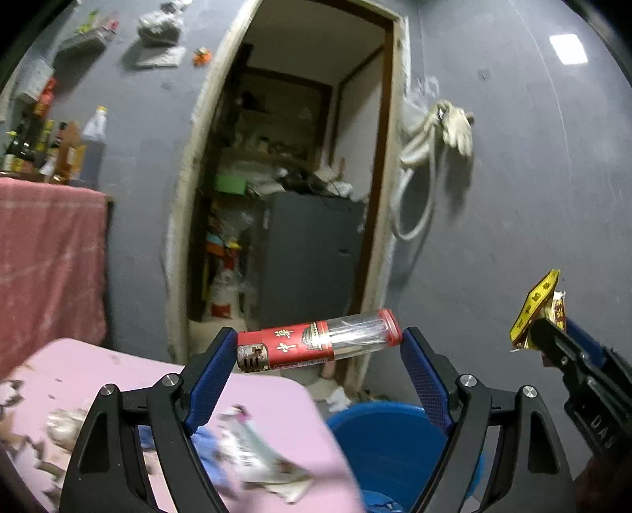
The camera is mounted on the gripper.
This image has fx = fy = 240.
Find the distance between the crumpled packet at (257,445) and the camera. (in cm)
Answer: 17.6
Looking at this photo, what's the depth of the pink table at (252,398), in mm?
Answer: 276
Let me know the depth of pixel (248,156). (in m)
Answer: 1.796
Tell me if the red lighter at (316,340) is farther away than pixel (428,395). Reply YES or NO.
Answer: YES.
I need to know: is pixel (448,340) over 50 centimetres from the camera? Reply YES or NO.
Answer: YES.
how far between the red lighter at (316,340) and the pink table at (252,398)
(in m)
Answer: 0.231
